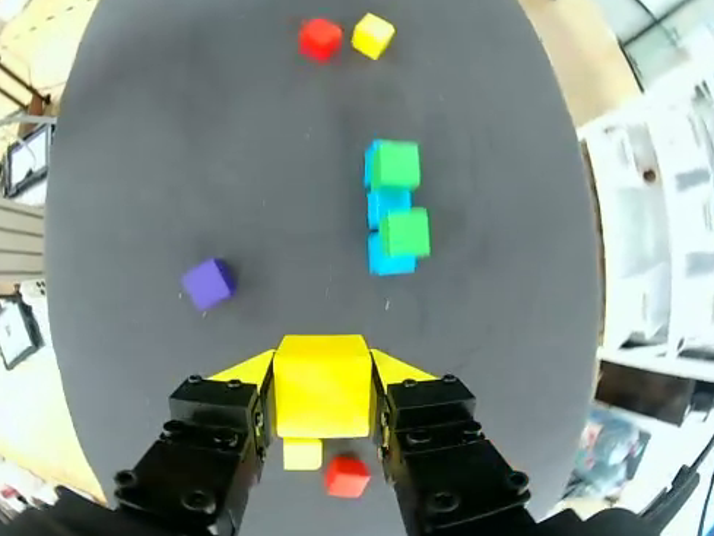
which direction does the purple cube @ x=209, y=282 need to be dragged to reach the red cube @ x=319, y=40, right or left? Format: JSON
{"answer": "right"}
Quick one: the green cube @ x=403, y=230 narrower than 8 centimeters? Format: JSON
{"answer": true}
Image-space vertical direction needed to move the yellow cube @ x=374, y=32 onto the purple cube @ x=209, y=282: up or down? Format: JSON
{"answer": "down"}
The yellow cube @ x=374, y=32 doesn't move. Which direction in the frame, up or down, does the green cube @ x=403, y=230 have to travel to reach it? Format: JSON
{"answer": "up"}
In the photo, is the yellow cube @ x=374, y=32 right or left of the purple cube @ x=209, y=282? Format: JSON
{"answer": "right"}
